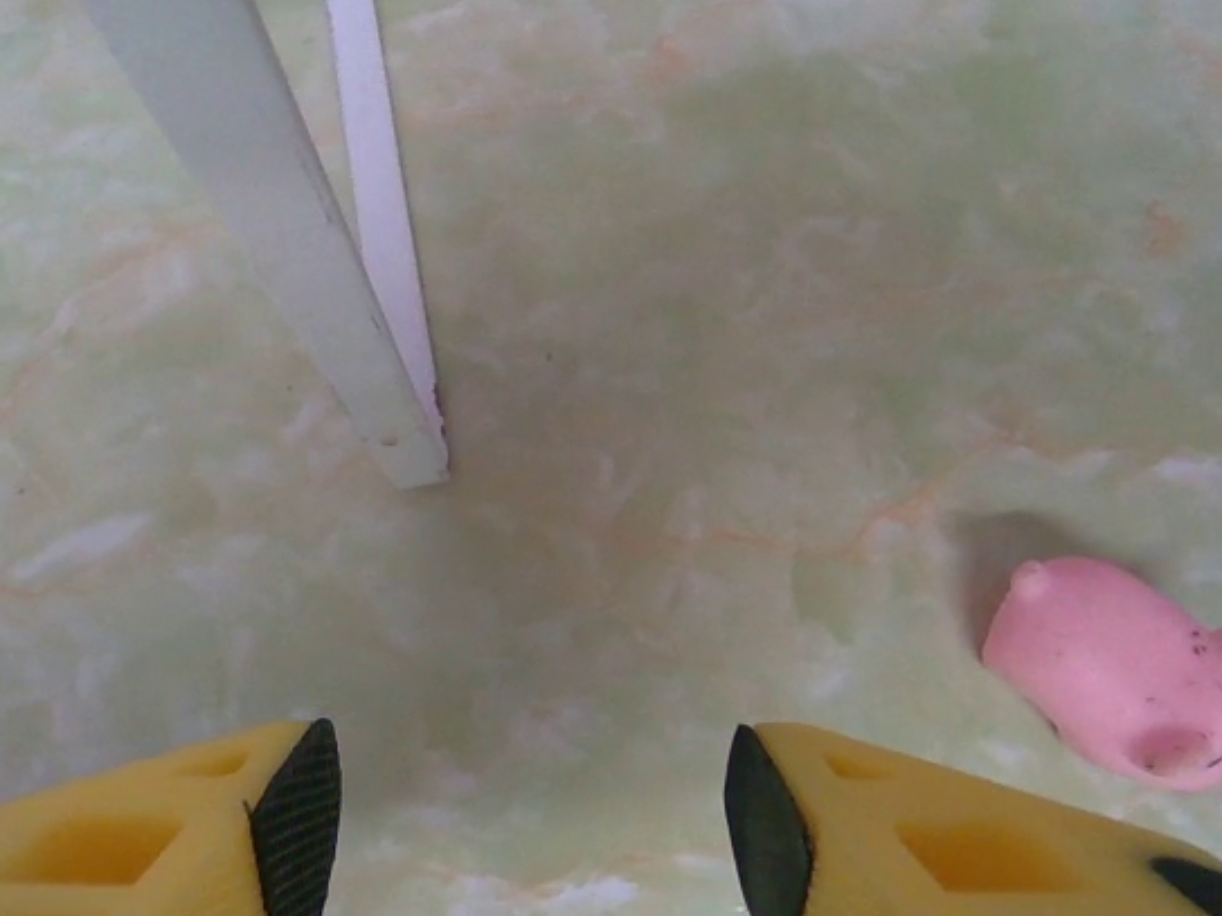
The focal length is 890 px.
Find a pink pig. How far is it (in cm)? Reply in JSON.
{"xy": [1133, 680], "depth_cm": 15.1}
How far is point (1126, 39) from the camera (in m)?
0.218
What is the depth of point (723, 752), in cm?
17.1
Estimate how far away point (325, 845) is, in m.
0.090
